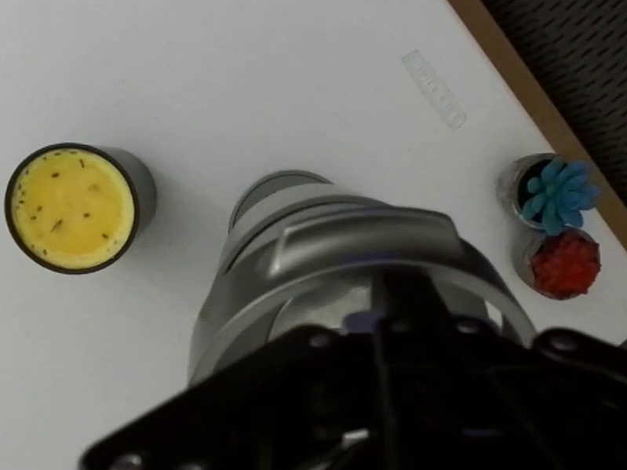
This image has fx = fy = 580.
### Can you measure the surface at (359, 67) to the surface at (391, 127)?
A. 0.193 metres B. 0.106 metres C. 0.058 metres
C

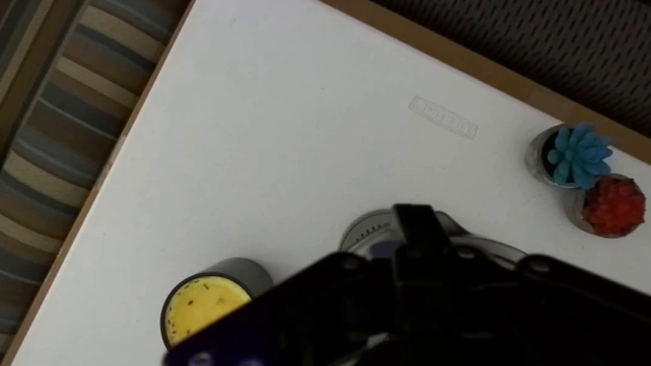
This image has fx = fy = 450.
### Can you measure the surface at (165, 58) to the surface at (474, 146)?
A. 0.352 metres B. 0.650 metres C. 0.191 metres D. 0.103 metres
A

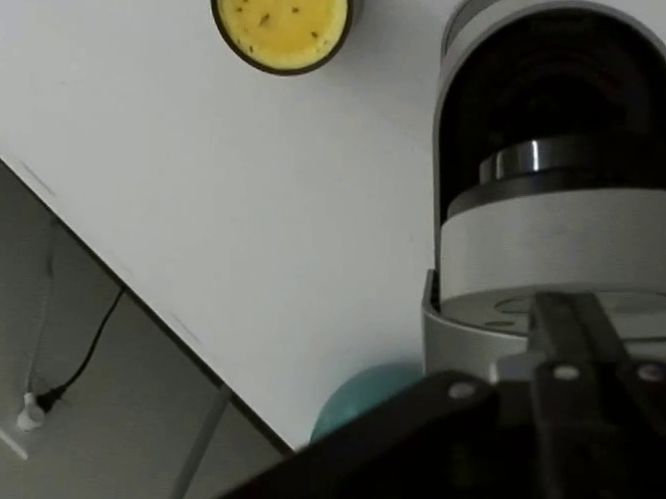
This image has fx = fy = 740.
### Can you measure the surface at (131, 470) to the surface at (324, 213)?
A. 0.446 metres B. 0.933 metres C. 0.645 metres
C

